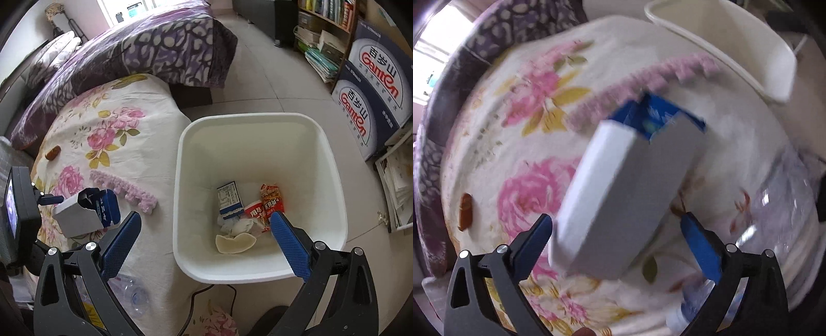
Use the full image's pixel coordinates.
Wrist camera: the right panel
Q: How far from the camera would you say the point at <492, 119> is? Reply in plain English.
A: The point at <492, 119> appears at a camera distance of 16.4 cm.
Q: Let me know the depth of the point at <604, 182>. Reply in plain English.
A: The camera is separated from the point at <604, 182> by 8.3 cm.
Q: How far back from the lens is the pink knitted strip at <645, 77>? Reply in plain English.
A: Seen from the camera, the pink knitted strip at <645, 77> lies at a depth of 11.4 cm.
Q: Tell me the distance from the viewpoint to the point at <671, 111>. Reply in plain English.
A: The camera's distance to the point at <671, 111> comes out to 10.0 cm.
